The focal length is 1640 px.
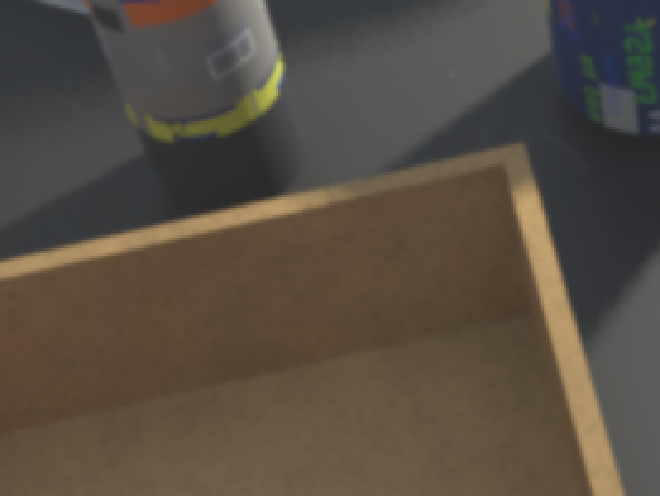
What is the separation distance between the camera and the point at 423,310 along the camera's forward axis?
0.551 metres

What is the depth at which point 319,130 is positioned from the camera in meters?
0.651

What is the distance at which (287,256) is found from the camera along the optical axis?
1.728 ft

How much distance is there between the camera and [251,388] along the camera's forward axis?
0.563m

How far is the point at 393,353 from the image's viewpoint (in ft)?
1.838

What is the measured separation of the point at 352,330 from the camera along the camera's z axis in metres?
0.555

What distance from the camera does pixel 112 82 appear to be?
27.52 inches
